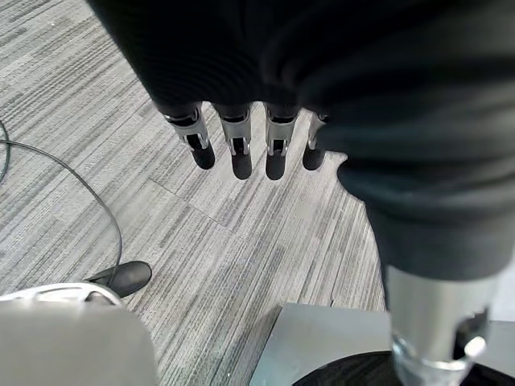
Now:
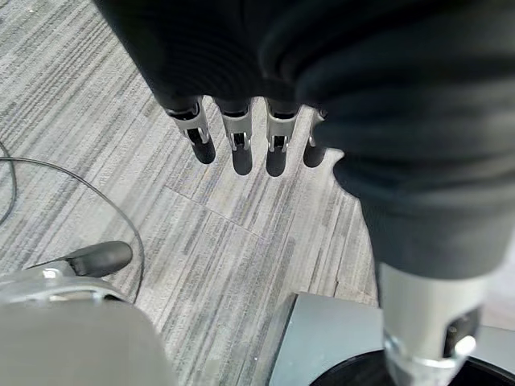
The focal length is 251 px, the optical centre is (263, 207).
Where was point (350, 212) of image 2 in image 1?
[348, 227]
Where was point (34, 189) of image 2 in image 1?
[22, 167]
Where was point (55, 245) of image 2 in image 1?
[29, 221]
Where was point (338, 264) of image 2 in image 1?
[333, 282]
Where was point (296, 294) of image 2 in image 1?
[281, 307]
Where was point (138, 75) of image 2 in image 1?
[138, 82]
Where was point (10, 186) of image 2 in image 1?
[3, 162]
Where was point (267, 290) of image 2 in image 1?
[248, 298]
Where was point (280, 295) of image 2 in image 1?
[263, 305]
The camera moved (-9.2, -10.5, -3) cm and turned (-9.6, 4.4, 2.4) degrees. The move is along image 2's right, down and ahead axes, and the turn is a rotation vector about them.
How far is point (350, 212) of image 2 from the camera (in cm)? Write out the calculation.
In image 1: (348, 227)
Lens distortion: small
With the camera's turn undone = (348, 227) rotated by (9.6, -4.4, -2.4) degrees = (327, 182)
Disparity in y = 182 − 212 = -30 px
Pixels from centre = 182 − 207 = -25 px
Depth = (focal length × move down − pixels from centre × move ahead) / disparity = (251 × (-10.5) − (-25) × (-3)) / (-30) = (-2635.5 − 75) / (-30) = -2710.5 / (-30) = 90.3 cm
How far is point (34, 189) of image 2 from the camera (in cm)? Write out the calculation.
In image 1: (22, 167)
Lens distortion: small
With the camera's turn undone = (22, 167) rotated by (9.6, -4.4, -2.4) degrees = (-32, 129)
Disparity in x = -32 − 34 = -66 px
Pixels from centre = -32 − 263 = -295 px
Depth = (focal length × move right − pixels from centre × move ahead) / disparity = (251 × (-9.2) − (-295) × (-3)) / (-66) = (-2309.2 − 885) / (-66) = -3194.2 / (-66) = 48.4 cm
